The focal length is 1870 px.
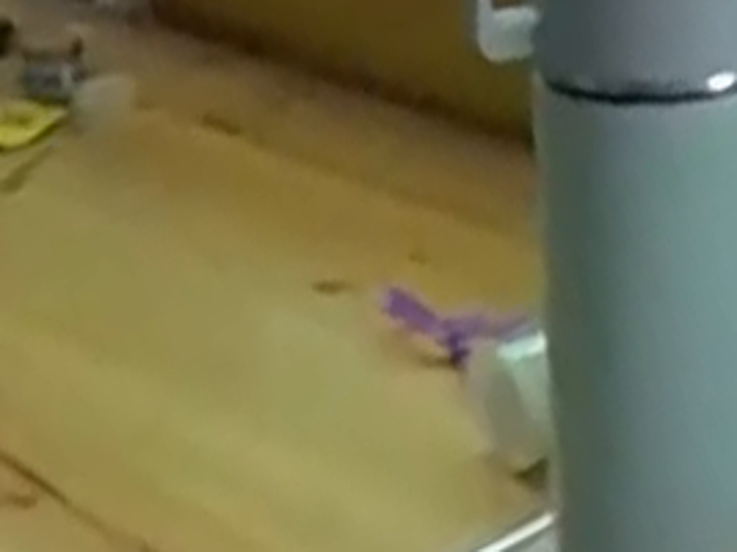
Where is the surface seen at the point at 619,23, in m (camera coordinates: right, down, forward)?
(0.061, -0.062, 0.461)

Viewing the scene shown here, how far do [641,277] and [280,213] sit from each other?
636mm

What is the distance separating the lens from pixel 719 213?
484 mm

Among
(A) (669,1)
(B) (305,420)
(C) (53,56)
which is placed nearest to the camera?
(A) (669,1)

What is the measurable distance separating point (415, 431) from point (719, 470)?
0.224 metres

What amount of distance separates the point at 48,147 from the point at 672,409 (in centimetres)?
62.4

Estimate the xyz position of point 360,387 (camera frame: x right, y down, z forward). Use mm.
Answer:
(-4, 46, 777)

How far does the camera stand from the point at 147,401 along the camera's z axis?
0.821 m

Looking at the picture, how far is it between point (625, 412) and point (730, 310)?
0.039 m

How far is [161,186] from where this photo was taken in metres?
1.078

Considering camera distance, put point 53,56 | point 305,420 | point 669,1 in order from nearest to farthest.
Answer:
1. point 669,1
2. point 305,420
3. point 53,56

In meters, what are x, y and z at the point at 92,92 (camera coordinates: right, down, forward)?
(-0.161, -0.107, 1.079)

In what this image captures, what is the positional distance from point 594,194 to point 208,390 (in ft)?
1.194

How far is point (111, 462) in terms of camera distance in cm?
78.8

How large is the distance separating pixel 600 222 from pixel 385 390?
29.9 cm

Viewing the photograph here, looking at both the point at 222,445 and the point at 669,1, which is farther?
the point at 222,445

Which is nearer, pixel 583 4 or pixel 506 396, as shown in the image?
pixel 583 4

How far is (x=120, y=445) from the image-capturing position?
0.795 m

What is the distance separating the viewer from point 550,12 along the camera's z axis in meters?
0.461

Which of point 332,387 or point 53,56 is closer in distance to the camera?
point 332,387

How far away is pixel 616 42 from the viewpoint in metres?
0.465

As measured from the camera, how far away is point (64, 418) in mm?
815

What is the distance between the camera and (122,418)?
0.814 metres
